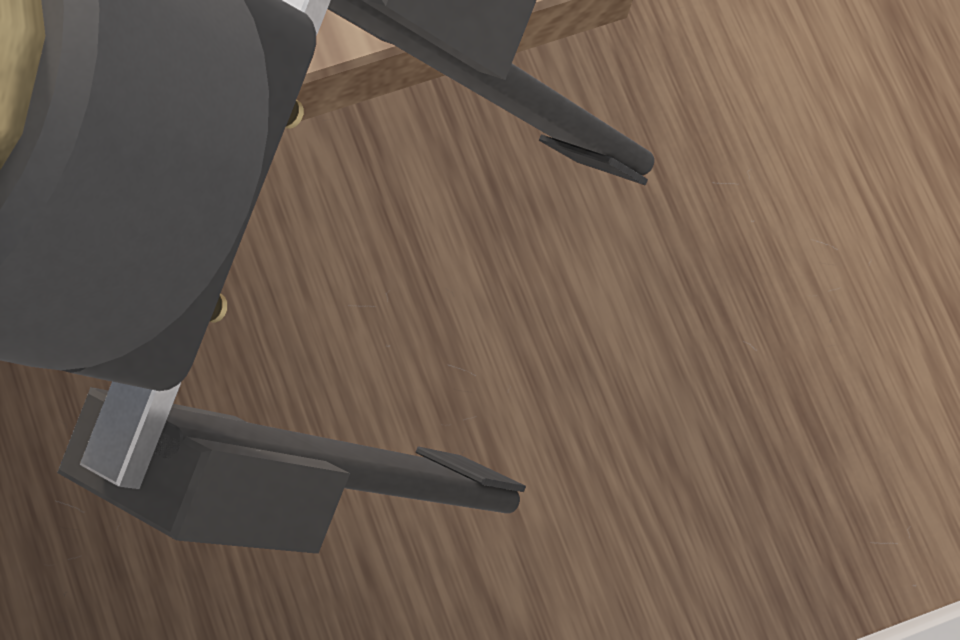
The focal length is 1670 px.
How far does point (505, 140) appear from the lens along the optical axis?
1303 millimetres

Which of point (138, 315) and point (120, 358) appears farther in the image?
point (120, 358)

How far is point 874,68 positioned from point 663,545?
429 mm

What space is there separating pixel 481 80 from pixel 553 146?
2.25 inches

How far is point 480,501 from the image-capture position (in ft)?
1.198

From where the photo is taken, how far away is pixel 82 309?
224mm

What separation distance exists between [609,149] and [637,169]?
0.016 m

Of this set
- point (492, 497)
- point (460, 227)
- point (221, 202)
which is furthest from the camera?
point (460, 227)

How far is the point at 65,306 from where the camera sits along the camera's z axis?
0.222 metres

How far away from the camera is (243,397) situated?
4.033ft

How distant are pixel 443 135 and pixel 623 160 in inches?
37.05

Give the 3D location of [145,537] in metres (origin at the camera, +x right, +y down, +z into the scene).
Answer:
(-0.239, 0.156, 1.195)

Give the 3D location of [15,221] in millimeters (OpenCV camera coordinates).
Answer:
(-57, -12, 205)

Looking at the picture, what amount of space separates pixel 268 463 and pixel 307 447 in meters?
0.026

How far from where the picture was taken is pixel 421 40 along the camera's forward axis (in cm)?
29.6

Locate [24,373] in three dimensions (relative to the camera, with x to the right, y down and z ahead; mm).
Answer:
(-334, 39, 1223)

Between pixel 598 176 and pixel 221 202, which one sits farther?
pixel 598 176

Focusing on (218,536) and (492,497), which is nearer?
(218,536)

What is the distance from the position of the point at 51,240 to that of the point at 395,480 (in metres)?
0.137

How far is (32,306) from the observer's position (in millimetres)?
218

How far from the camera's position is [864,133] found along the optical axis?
4.350 ft

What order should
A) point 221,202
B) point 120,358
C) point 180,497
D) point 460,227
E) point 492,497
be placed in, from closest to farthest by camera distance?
point 221,202 → point 120,358 → point 180,497 → point 492,497 → point 460,227

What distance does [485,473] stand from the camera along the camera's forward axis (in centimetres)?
37.2
